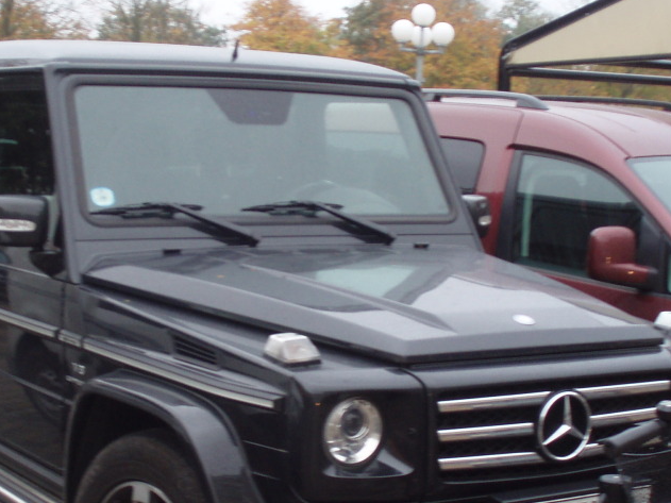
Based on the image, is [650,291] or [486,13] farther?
[486,13]

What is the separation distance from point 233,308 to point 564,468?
3.59 feet

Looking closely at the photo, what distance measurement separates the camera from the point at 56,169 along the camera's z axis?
4611 millimetres

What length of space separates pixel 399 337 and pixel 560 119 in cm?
342

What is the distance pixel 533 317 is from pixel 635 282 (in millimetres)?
2075

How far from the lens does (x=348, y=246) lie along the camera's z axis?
489 centimetres

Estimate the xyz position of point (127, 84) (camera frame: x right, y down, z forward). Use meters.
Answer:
(-0.77, -0.62, 4.83)

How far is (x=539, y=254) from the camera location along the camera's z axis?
6771 mm

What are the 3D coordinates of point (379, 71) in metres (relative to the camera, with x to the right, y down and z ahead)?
(0.18, -0.77, 5.65)

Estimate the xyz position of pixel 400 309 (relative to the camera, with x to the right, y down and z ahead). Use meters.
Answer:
(0.19, 0.18, 3.93)

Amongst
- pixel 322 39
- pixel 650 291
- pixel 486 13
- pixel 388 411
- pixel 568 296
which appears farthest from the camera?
pixel 486 13

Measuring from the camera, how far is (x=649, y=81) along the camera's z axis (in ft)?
36.8

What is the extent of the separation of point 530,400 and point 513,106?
12.3 feet

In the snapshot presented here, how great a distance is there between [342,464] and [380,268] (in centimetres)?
119

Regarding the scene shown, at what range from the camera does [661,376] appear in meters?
4.07

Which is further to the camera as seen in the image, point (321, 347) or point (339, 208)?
point (339, 208)

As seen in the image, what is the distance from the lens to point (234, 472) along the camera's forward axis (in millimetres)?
3512

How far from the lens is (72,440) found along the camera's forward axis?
4.22 meters

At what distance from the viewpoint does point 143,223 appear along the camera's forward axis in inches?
182

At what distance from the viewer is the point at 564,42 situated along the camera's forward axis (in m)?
10.5

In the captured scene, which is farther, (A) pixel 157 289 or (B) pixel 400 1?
(B) pixel 400 1

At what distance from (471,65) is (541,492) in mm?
48717

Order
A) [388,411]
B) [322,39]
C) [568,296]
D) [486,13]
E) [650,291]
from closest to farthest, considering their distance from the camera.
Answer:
1. [388,411]
2. [568,296]
3. [650,291]
4. [322,39]
5. [486,13]
